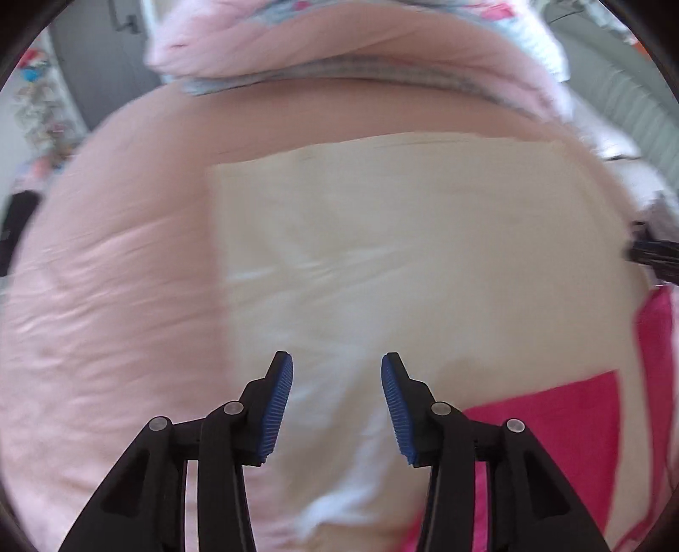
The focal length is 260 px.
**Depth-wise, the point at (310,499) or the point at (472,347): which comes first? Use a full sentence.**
Checking the point at (310,499) against the point at (472,347), the one with less depth is the point at (310,499).

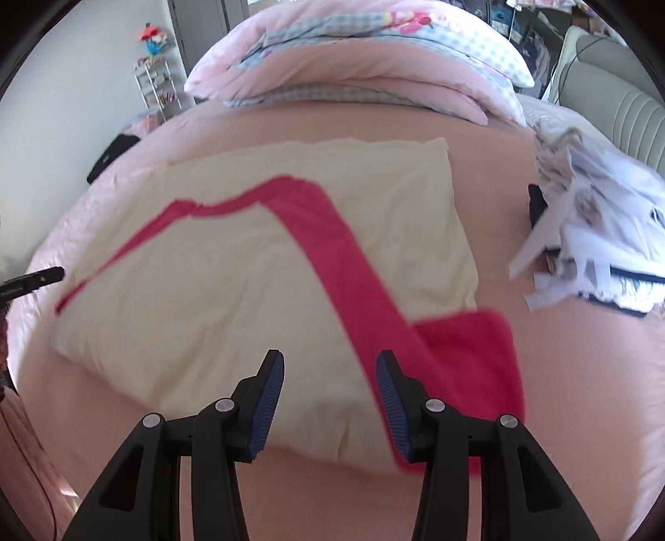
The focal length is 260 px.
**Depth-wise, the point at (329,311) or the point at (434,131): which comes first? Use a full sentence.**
Checking the point at (329,311) against the point at (434,131), the one with less depth is the point at (329,311).

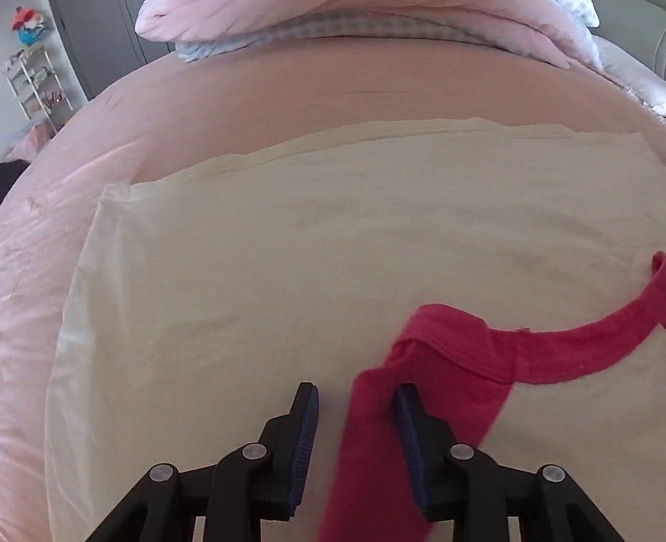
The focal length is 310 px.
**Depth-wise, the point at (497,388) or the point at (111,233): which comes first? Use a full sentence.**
Checking the point at (497,388) against the point at (111,233), the one with less depth is the point at (497,388).

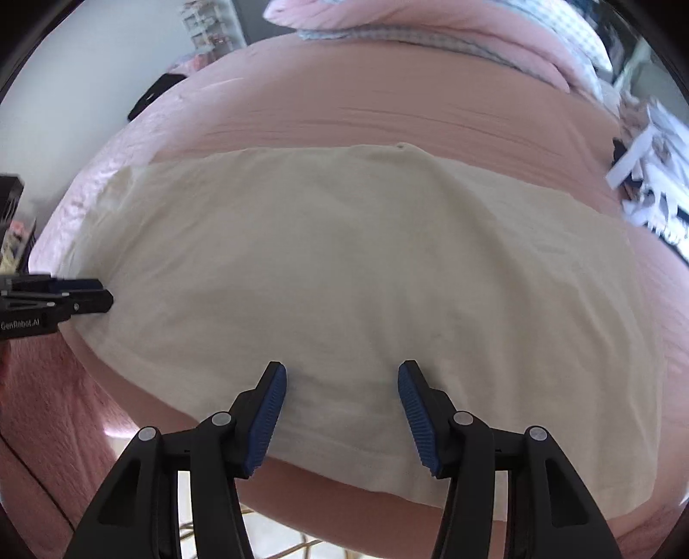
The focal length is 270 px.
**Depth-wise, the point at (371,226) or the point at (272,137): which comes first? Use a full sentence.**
Checking the point at (371,226) against the point at (272,137), the one with less depth is the point at (371,226).

